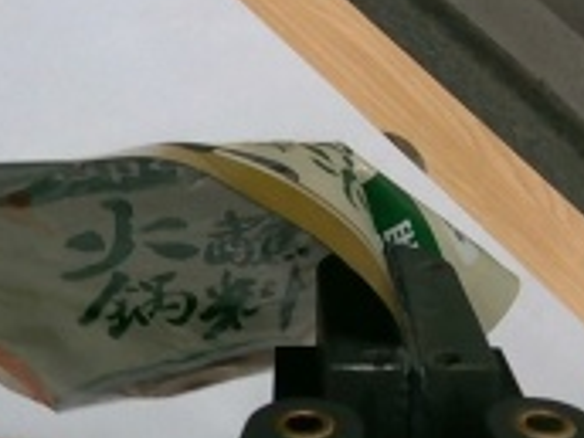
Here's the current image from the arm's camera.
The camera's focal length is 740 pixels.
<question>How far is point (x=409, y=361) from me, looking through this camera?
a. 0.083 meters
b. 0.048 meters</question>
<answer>a</answer>
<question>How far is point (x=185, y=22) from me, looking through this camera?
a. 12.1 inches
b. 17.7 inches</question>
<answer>b</answer>
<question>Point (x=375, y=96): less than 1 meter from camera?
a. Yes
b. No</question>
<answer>a</answer>
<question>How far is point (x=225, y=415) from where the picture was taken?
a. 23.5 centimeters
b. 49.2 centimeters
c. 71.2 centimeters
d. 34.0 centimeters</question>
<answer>d</answer>
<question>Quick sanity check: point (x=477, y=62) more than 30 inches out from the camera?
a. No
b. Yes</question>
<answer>b</answer>
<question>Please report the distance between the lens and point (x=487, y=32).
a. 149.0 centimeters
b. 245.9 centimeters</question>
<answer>a</answer>
